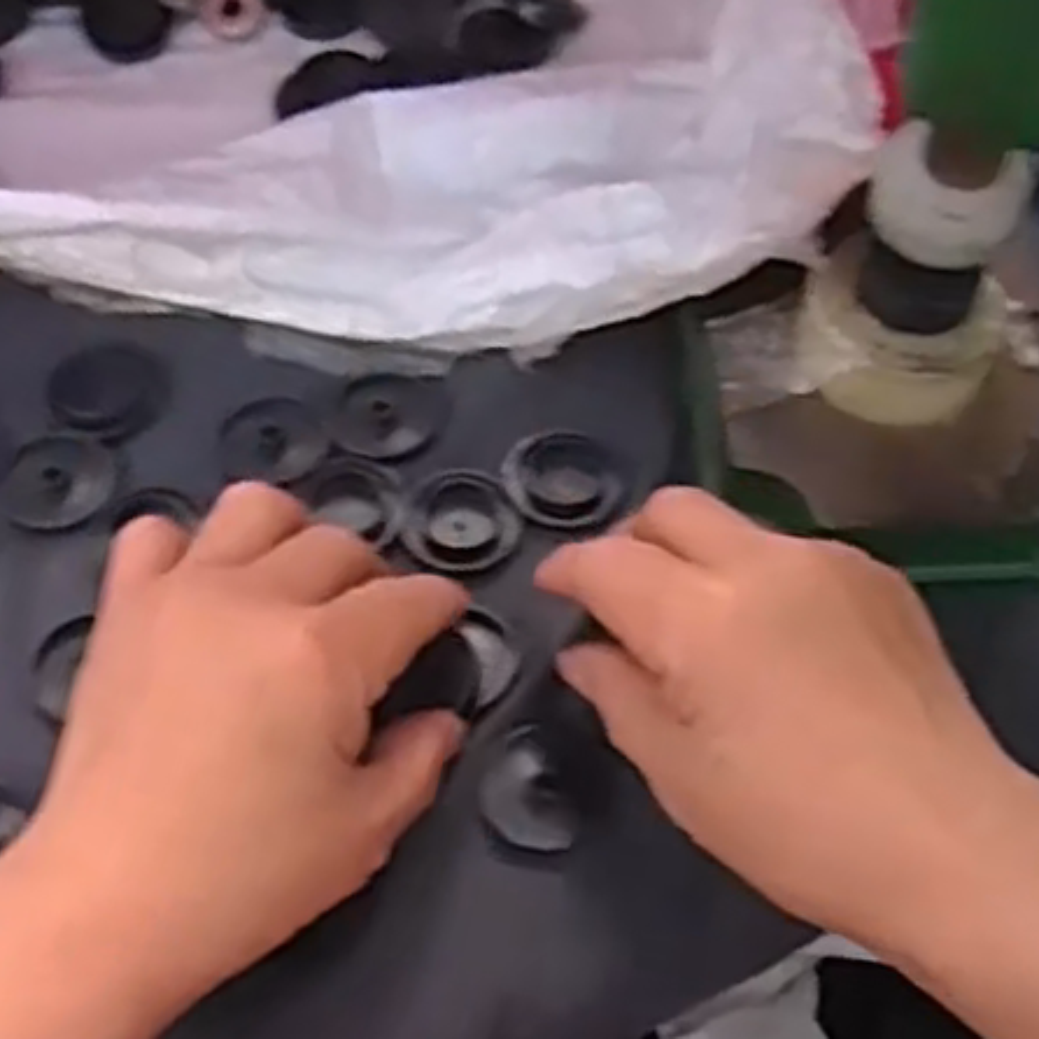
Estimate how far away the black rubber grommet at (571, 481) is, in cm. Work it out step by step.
Opposite edges: (504, 481), (624, 482)
Actual size ≈ 3.6 cm
Size in pixels = √((624 - 504)² + (482 - 481)²) = 120 px
Focal length ≈ 1530 px
Depth = focal length × actual size / size in pixels = 1530 × 3.6 / 120 = 45.9 cm
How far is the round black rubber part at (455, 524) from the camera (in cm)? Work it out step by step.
Opposite edges: (403, 529), (524, 529)
Actual size ≈ 3.6 cm
Size in pixels = 524 - 403 = 121 px
Depth = focal length × actual size / size in pixels = 1530 × 3.6 / 121 = 45.5 cm
